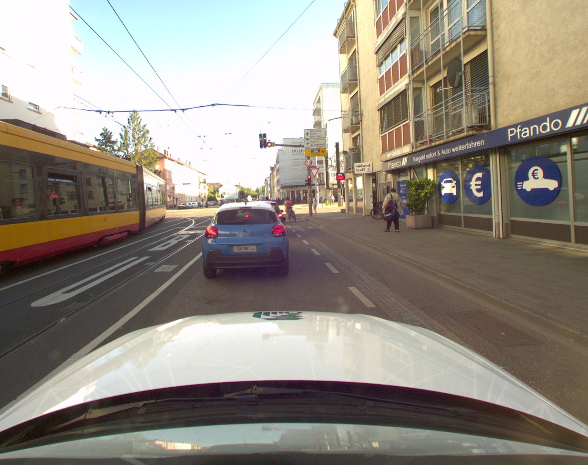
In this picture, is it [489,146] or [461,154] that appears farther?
[461,154]

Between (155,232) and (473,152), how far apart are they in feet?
45.5

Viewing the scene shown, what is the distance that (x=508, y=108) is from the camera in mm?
7970

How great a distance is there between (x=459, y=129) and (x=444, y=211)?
10.2 ft

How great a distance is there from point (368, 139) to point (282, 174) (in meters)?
56.4

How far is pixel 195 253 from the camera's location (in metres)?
8.68

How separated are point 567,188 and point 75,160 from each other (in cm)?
1217

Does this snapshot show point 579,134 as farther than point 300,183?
No

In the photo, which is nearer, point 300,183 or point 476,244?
point 476,244

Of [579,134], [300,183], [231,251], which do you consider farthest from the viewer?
[300,183]

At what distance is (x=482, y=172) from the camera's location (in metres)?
9.23

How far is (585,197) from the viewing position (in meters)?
6.52

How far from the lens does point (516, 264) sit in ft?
19.5

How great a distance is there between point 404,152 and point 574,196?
616 cm

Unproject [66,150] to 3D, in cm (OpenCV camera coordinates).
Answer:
(-624, -219, 761)

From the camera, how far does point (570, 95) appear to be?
254 inches

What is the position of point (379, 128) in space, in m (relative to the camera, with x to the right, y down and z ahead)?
(4.08, -4.98, 14.40)

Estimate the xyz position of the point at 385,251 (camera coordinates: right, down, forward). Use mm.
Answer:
(2321, 433, 8068)

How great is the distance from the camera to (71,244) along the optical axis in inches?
312

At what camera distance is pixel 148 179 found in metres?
14.4

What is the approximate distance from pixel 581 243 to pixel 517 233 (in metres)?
1.64

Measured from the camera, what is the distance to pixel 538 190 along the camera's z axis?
7.57 metres

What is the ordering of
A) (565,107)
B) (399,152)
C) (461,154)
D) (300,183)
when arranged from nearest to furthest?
(565,107) → (461,154) → (399,152) → (300,183)
